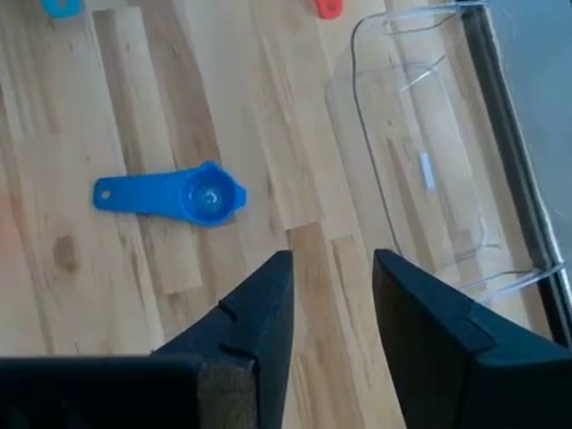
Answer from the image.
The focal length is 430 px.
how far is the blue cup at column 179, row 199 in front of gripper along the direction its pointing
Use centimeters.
Counting only the direction the gripper points, the blue cup at column 179, row 199 is ahead of the jaw tips by 25.8 centimeters.
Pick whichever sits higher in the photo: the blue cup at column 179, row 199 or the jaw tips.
The blue cup at column 179, row 199 is higher in the photo.
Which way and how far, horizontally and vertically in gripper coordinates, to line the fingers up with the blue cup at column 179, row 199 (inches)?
The in-plane displacement from the gripper axis to the blue cup at column 179, row 199 amounts to 4.6 inches to the left and 3.2 inches down.
